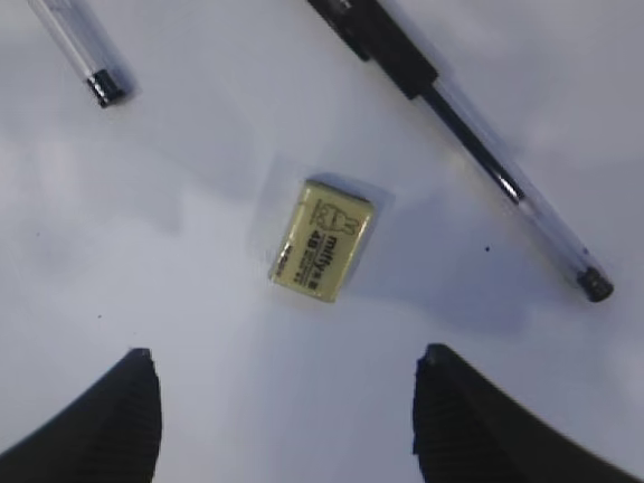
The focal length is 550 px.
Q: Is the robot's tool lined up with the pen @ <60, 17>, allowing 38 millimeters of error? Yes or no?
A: no
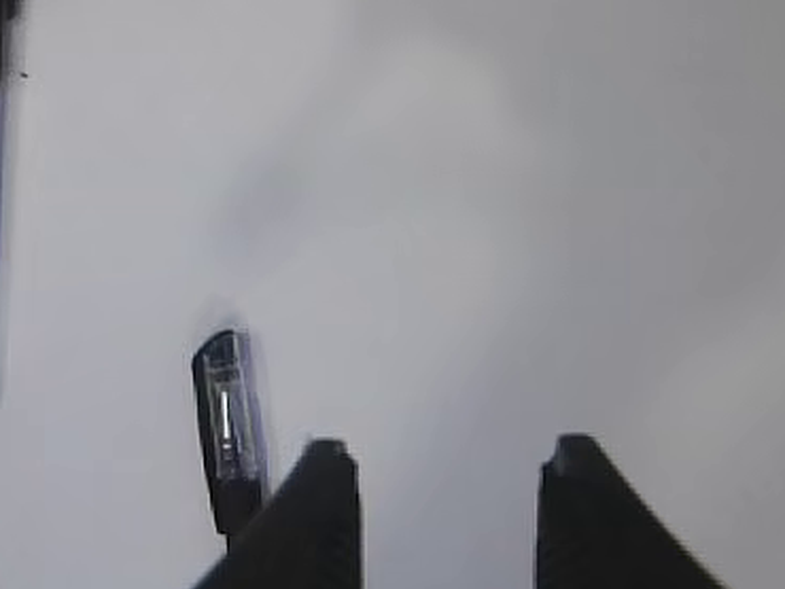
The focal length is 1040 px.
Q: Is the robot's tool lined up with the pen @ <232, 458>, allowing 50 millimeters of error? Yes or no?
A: no
